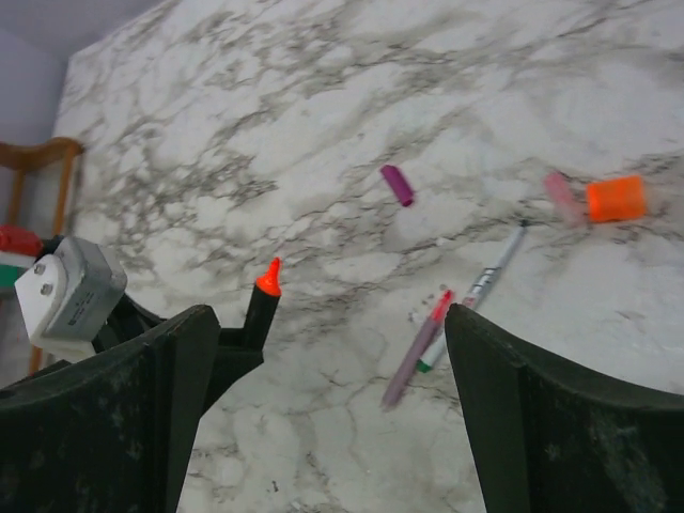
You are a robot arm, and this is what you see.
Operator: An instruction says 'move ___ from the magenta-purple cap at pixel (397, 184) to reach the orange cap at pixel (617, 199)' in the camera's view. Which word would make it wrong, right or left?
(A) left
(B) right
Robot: A
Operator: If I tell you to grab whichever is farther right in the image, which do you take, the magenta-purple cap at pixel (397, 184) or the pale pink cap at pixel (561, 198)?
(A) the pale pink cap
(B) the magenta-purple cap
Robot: A
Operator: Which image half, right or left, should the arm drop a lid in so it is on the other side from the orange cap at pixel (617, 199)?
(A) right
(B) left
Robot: B
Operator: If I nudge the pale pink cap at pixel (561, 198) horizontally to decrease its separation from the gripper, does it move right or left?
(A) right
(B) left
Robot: B
